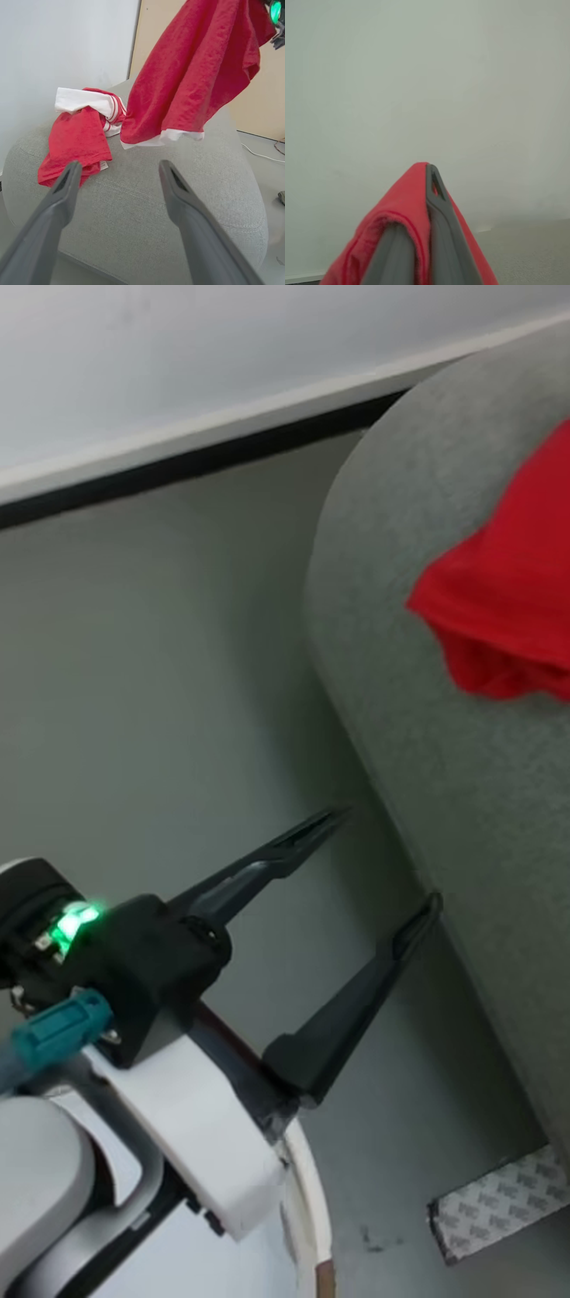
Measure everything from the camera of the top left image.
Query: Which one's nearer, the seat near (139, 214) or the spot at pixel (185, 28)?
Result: That's the spot at pixel (185, 28).
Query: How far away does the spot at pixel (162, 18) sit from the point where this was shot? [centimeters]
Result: The spot at pixel (162, 18) sits about 126.3 centimeters away.
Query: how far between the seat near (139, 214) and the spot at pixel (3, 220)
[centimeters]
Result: Around 49.9 centimeters.
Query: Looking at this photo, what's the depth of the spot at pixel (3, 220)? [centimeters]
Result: That's 53.9 centimeters.
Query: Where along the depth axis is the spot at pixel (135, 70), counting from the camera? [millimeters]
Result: It's about 1457 millimeters away.
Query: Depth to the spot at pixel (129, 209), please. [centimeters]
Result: I'd say 32.9 centimeters.
